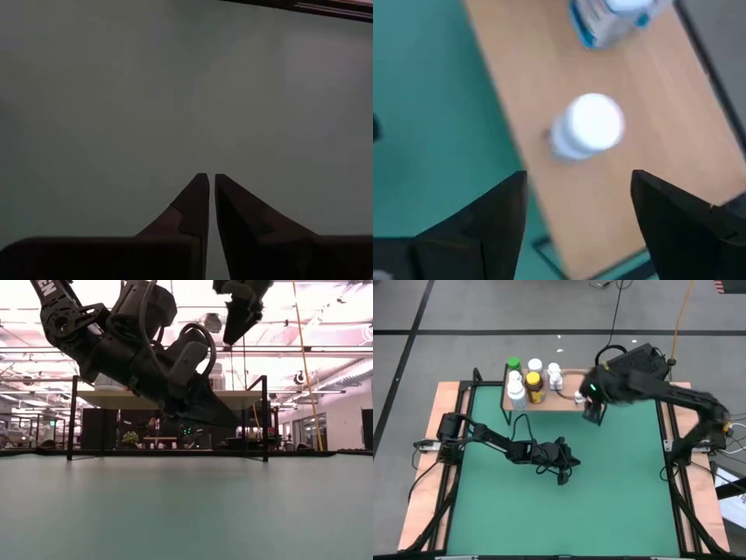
Operator: how far to strafe and how far to raise or lower to aim at the small white bottle at [587, 125]
Report lengths in cm.
Robot: 0.9 centimetres right, 0.6 centimetres up
Operator: How much does the wrist need to advance for the fingertips to be even with the small white bottle at [587, 125]? Report lengths in cm.
Robot: About 4.8 centimetres
